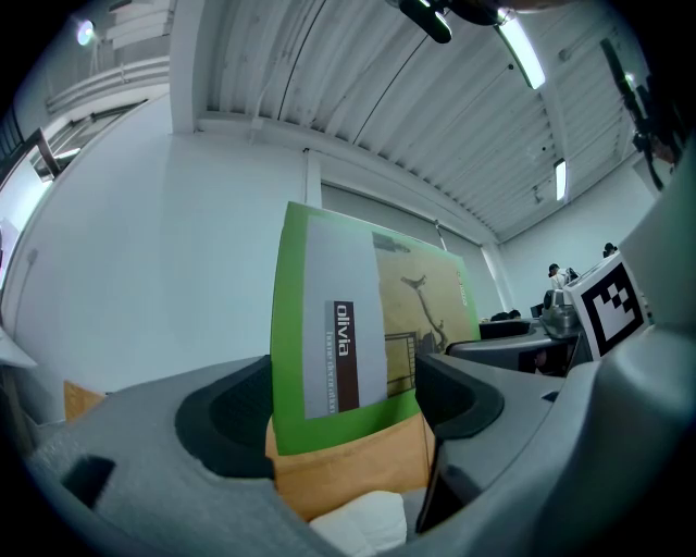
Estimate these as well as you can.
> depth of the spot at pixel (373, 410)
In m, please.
0.10
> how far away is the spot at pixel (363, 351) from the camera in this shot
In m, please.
0.11
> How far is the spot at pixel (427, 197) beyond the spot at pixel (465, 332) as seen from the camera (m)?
1.59
